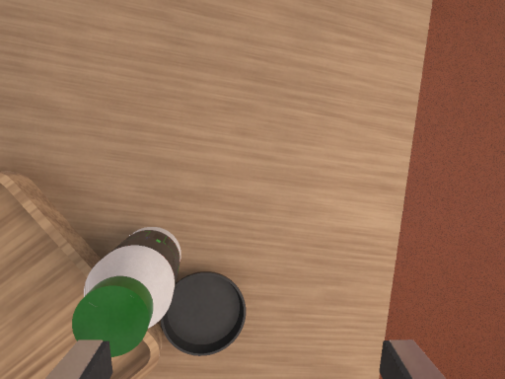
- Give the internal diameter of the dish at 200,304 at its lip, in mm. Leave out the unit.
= 60
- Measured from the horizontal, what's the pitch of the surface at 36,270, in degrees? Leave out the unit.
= 0
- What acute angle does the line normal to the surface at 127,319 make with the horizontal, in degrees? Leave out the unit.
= 90
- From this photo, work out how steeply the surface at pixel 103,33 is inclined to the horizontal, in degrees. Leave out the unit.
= 0
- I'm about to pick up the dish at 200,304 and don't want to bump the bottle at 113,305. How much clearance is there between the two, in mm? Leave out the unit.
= 5
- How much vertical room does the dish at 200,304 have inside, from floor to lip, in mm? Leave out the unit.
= 9
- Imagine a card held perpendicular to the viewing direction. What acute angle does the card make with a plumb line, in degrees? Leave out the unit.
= 80
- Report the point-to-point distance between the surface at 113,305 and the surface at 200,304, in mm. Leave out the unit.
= 122
